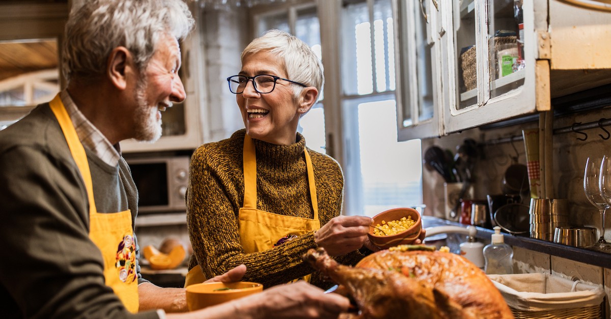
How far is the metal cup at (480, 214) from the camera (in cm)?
221.9
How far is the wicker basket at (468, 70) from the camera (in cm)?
168.8
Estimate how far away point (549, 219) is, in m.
1.725
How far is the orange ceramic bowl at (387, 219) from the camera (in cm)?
120.2
